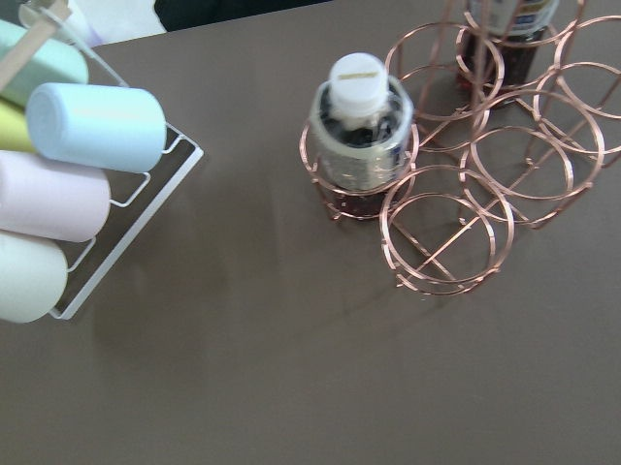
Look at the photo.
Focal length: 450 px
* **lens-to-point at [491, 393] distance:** 0.382 m.
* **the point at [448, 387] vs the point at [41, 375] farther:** The point at [41, 375].
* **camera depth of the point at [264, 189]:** 0.465 m.
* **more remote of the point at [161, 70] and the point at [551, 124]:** The point at [161, 70].
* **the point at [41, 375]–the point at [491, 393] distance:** 0.427 m.
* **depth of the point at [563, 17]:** 0.464 m.
